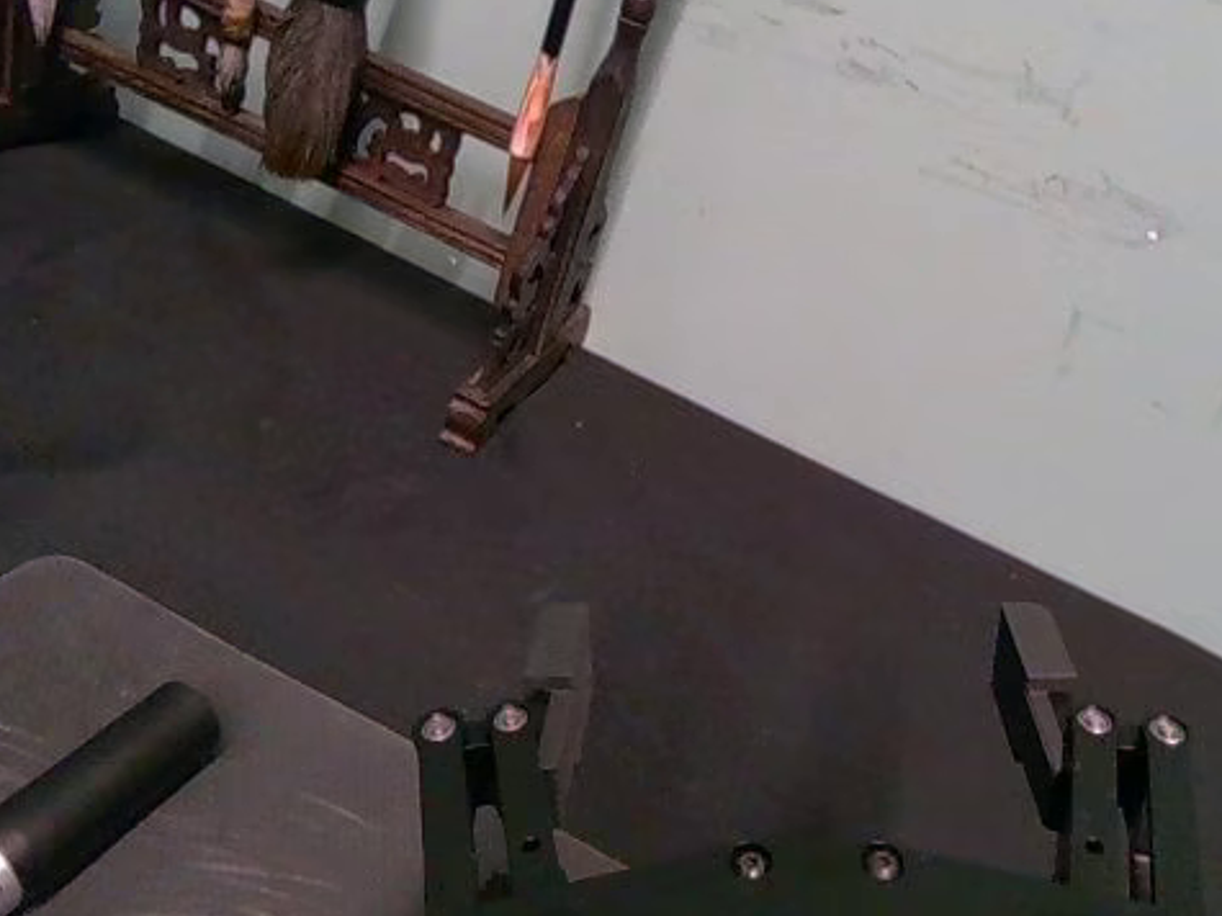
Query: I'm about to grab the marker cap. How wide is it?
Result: 2.0 centimetres.
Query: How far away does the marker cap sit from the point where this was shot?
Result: 20.6 centimetres.
